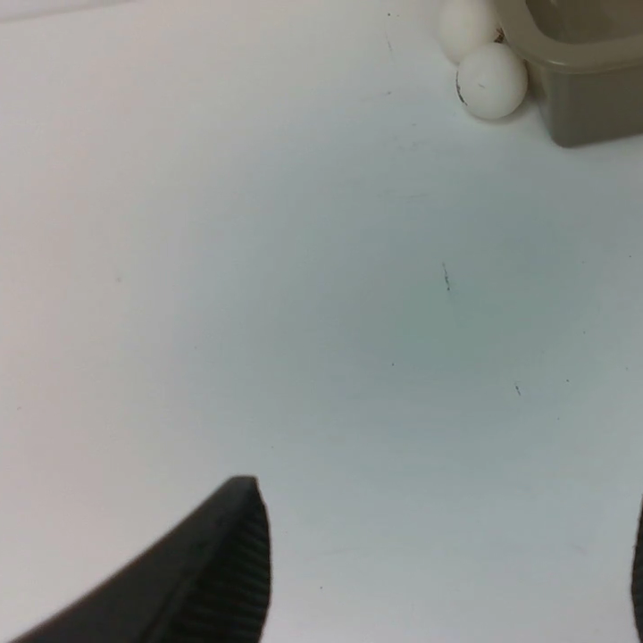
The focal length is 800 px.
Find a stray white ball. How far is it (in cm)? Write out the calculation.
Pixel: (492, 70)
Endpoints: (467, 55), (515, 108)
Apparent size = √((515 - 467)² + (108 - 55)²) = 72 px
Real size ≈ 3.8 cm
Distance = focal length · real size / apparent size = 800 · 3.8 / 72 = 42.2 cm
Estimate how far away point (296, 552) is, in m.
0.34
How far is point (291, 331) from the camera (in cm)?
38.9
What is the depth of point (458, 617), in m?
0.32
